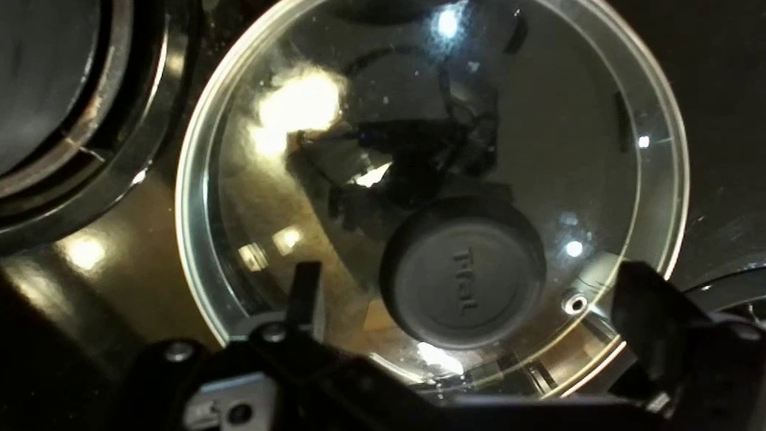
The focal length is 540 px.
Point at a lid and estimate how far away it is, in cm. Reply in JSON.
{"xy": [435, 148], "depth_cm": 24.3}
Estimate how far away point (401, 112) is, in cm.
23.7
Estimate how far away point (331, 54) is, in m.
0.226
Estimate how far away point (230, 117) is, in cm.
23.4
